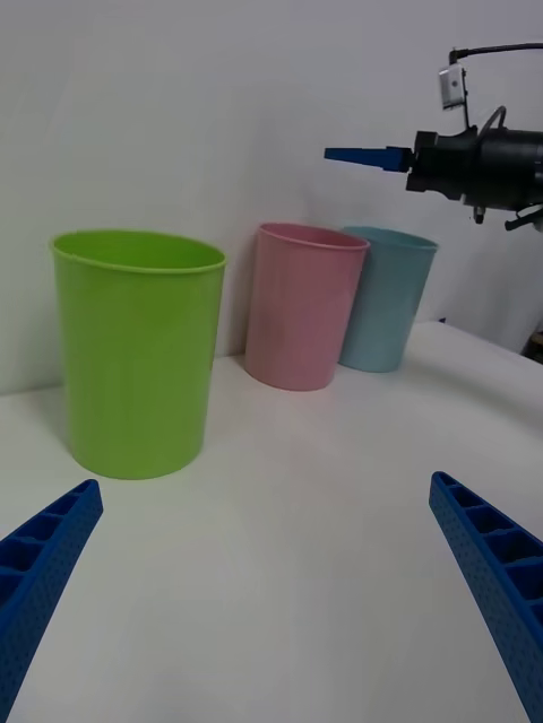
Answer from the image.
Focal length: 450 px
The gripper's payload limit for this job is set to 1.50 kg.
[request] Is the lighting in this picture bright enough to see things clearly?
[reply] Yes, it is well lit
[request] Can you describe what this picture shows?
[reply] Green, pink and light blue bins stand on a white surface against a white wall, with blue gripper fingers at the lower edges and a black robot arm with a blue tip at the upper right.
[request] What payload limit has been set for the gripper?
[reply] The payload limit is set to 1.50 kg.
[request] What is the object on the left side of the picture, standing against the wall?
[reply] A lime green bin
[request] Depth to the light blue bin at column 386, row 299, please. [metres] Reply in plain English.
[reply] Maybe 0.658 metres.
